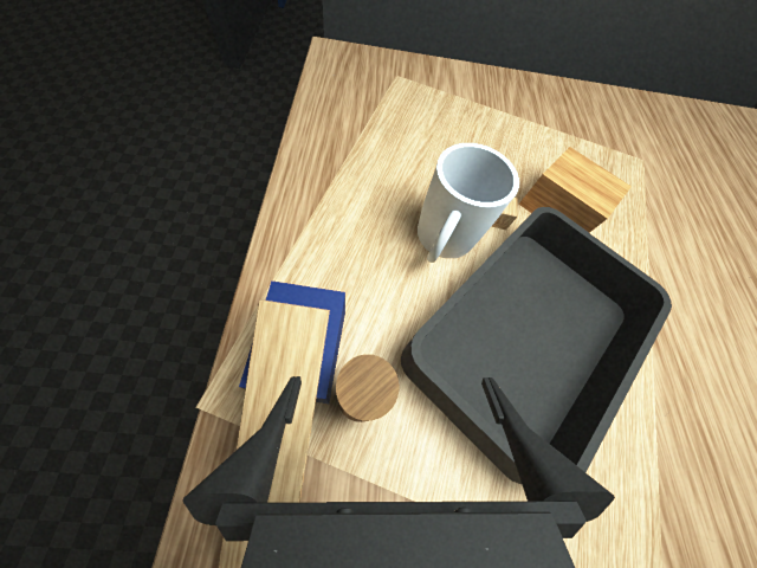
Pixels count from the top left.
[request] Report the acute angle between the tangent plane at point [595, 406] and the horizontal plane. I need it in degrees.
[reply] around 90 degrees
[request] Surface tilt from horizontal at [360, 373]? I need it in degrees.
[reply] around 0 degrees
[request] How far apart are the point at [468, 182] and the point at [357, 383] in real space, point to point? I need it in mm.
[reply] around 246 millimetres
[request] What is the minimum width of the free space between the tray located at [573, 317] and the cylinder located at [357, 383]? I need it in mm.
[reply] around 25 millimetres
